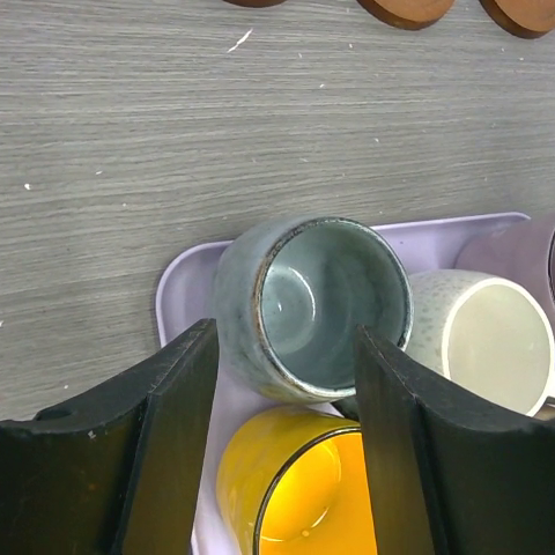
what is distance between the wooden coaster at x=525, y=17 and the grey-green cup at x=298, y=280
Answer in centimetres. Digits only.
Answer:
31.6
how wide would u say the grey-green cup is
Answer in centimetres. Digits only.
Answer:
9.3
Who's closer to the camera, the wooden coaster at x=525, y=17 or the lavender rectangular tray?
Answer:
lavender rectangular tray
